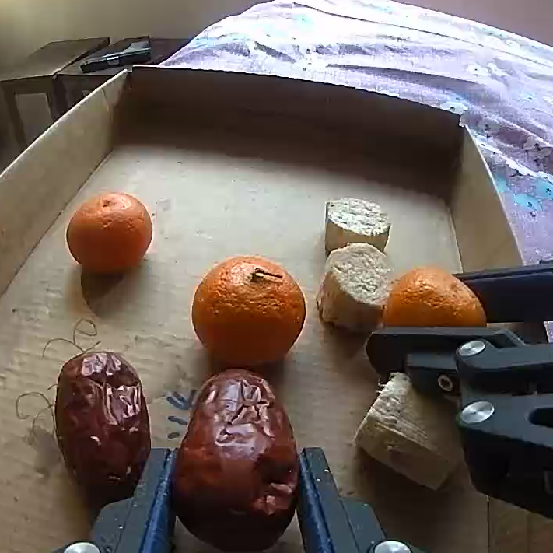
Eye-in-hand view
Operator: If the pale cut chunk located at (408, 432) were slid sideways to the nearer side edge of the photo, which edge would it reach, left or right?
Robot: right
Operator: For the pale cut chunk to come late in a sideways sweep across the picture, which side should the sweep start on, left or right?
Robot: left
